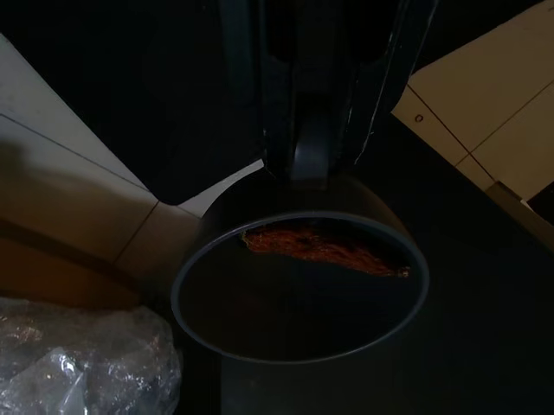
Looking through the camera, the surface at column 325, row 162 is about 83 mm away.
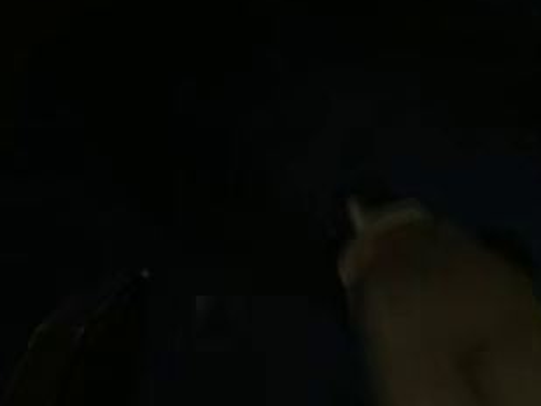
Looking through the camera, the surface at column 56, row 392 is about 77 mm away.
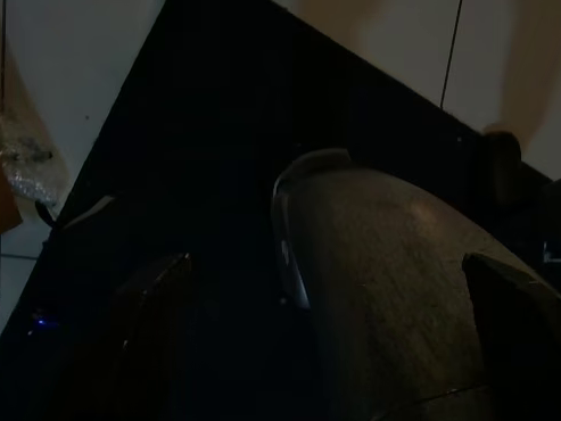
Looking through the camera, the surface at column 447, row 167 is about 630 mm away.
